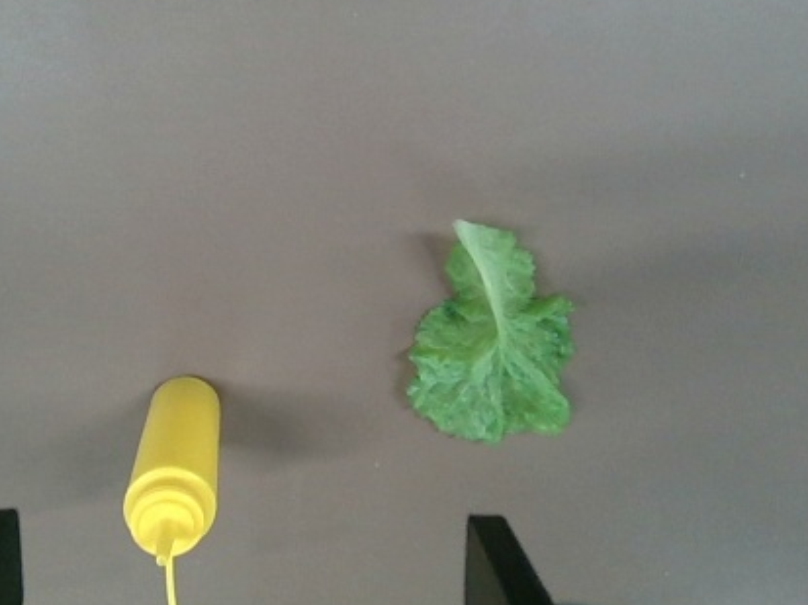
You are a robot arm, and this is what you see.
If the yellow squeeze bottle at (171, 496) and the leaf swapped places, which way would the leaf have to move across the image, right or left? left
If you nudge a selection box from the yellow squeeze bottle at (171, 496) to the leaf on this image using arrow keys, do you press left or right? right
